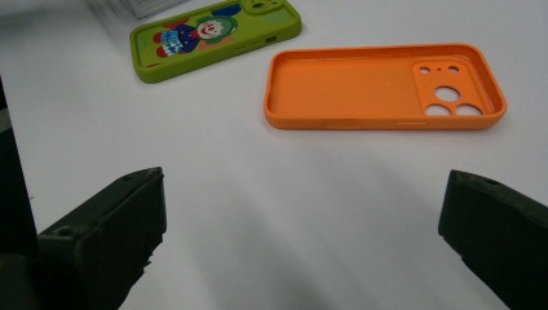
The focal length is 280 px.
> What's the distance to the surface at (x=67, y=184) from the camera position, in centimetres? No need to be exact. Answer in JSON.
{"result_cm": 19}
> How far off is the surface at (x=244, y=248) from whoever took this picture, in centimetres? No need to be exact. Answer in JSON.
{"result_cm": 15}
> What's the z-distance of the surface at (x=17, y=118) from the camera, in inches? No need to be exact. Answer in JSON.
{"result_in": 9}
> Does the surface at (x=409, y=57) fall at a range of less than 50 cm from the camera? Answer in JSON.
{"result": true}
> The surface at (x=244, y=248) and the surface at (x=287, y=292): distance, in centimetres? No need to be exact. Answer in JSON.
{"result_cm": 3}
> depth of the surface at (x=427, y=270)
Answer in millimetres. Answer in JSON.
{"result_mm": 136}
